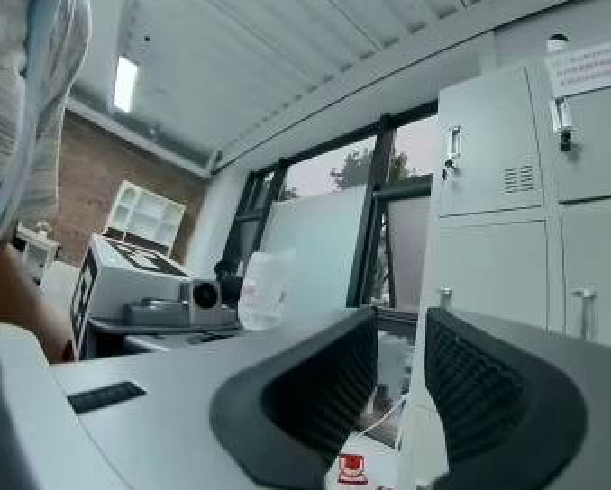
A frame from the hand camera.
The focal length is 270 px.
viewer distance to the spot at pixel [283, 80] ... 90.8 inches
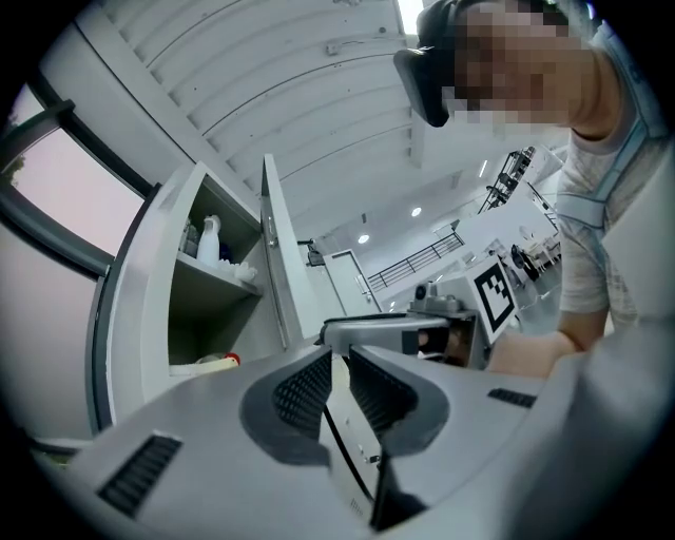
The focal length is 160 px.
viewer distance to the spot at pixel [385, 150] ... 56.1 inches
